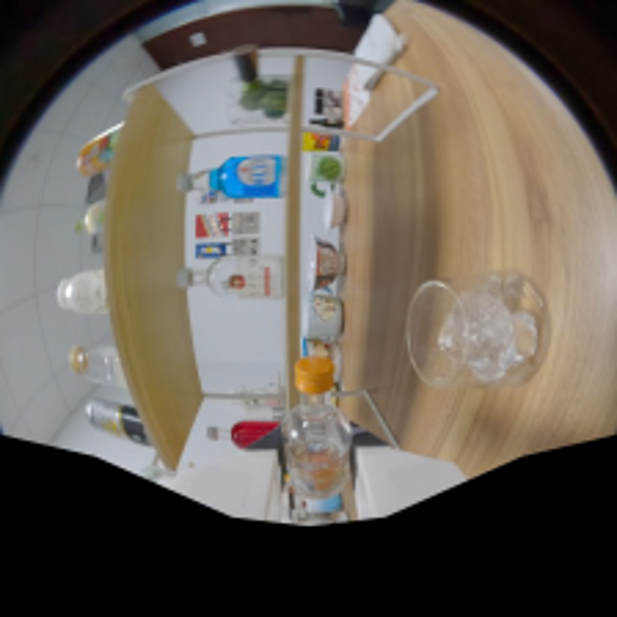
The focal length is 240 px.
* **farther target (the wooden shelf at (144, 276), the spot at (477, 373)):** the wooden shelf at (144, 276)
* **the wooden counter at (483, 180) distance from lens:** 0.138 metres
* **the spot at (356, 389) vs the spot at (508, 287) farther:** the spot at (356, 389)
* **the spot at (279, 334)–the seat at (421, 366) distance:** can't see any seat
